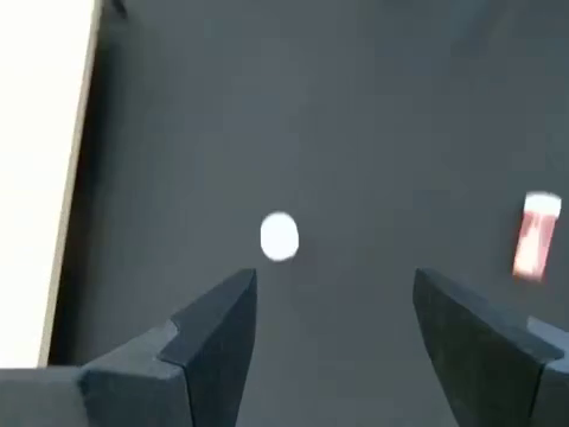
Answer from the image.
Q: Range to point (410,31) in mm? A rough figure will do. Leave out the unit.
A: 367
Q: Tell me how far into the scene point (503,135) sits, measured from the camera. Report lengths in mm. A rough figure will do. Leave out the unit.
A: 347
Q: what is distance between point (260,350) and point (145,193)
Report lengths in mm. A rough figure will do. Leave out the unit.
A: 173
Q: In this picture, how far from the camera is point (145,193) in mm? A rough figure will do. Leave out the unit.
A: 354
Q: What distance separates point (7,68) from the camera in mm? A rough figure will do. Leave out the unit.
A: 327
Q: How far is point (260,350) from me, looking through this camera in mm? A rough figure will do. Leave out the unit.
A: 329
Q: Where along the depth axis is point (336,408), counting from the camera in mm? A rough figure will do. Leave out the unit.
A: 319
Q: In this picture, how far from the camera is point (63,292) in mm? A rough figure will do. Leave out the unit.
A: 344
